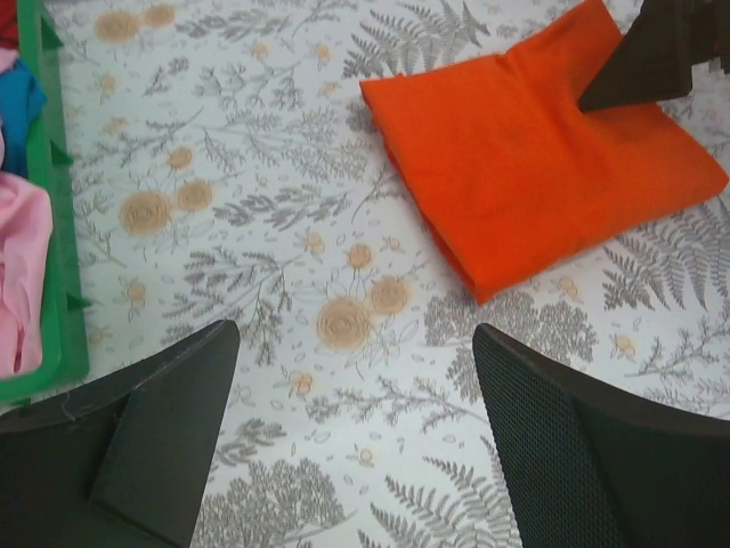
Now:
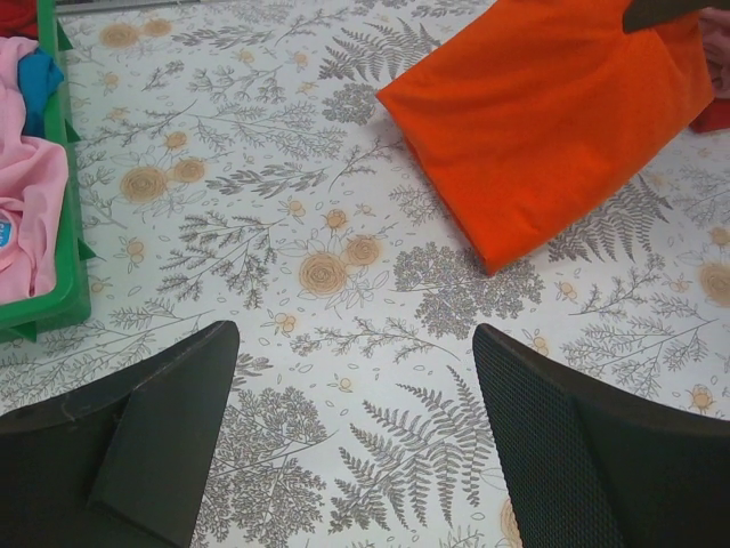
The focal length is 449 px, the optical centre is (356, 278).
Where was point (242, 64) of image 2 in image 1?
[255, 60]
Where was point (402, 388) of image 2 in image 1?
[429, 463]
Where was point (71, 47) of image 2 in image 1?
[62, 44]
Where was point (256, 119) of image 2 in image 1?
[270, 130]
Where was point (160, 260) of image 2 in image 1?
[163, 306]
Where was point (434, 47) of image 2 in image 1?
[478, 34]
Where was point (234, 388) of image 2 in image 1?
[244, 459]
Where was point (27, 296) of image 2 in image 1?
[12, 373]
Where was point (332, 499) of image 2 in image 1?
out of view
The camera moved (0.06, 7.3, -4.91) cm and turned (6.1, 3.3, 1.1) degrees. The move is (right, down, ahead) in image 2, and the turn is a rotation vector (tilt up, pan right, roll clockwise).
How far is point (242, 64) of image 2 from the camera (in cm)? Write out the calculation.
Same point in image 1: (255, 60)
Lens distortion: small
Corrected for the turn = (255, 60) rotated by (-6.1, -3.3, -1.1) degrees = (229, 116)
Disparity in y = 116 − 64 = 52 px
Pixels from centre = 116 − 278 = -162 px
Depth = (focal length × move down − pixels from centre × move ahead) / disparity = (449 × 7.3 − (-162) × (-4.91)) / 52 = (3277.7 − 795.42) / 52 = 2482.28 / 52 = 47.7 cm
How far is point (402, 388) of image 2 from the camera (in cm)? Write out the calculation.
Same point in image 1: (429, 463)
Lens distortion: small
Corrected for the turn = (429, 463) rotated by (-6.1, -3.3, -1.1) degrees = (410, 519)
Disparity in y = 519 − 388 = 131 px
Pixels from centre = 519 − 278 = 241 px
Depth = (focal length × move down − pixels from centre × move ahead) / disparity = (449 × 7.3 − 241 × (-4.91)) / 131 = (3277.7 − (-1183.31)) / 131 = 4461.01 / 131 = 34.1 cm
